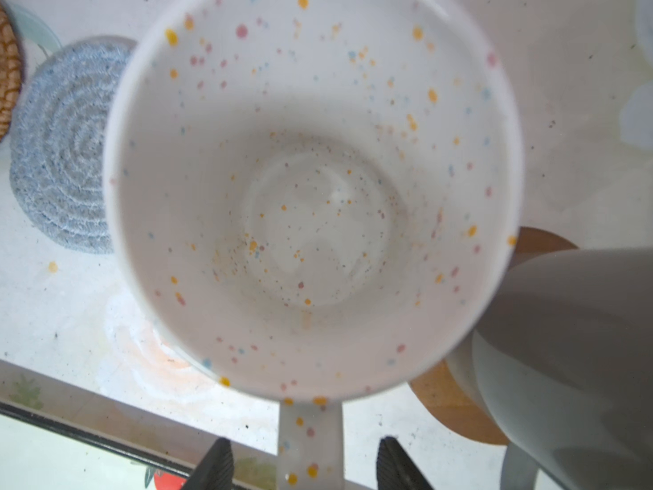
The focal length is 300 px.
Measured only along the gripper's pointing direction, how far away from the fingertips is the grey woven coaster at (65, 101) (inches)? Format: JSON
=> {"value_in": 5.1}
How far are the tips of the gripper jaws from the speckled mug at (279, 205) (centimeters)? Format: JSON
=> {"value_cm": 10.2}
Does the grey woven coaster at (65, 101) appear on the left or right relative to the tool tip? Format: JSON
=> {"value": "left"}
